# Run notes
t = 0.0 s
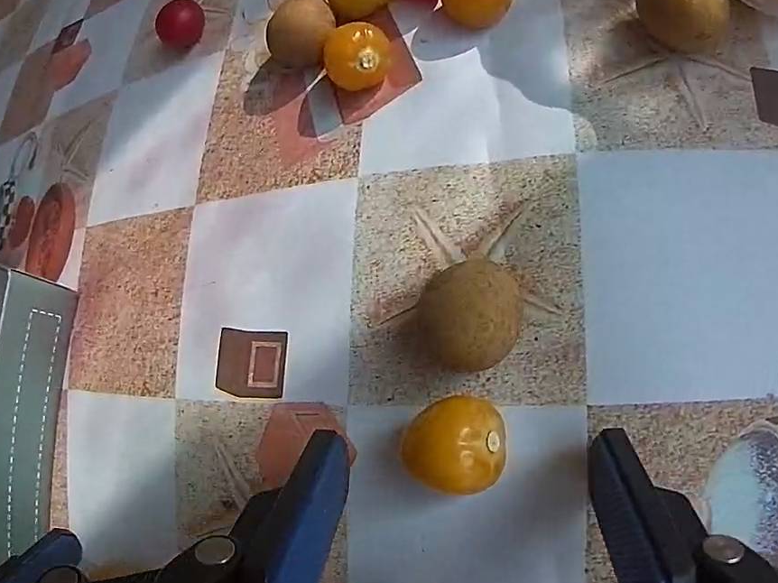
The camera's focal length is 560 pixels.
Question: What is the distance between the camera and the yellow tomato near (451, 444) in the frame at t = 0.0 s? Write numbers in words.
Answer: Twelve centimetres.

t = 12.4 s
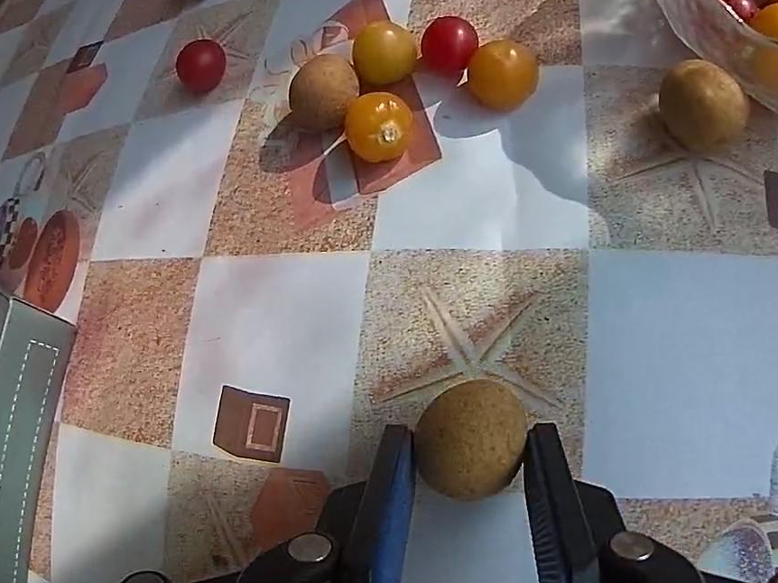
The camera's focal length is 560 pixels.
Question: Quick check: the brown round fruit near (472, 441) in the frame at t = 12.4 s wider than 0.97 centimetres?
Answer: Yes.

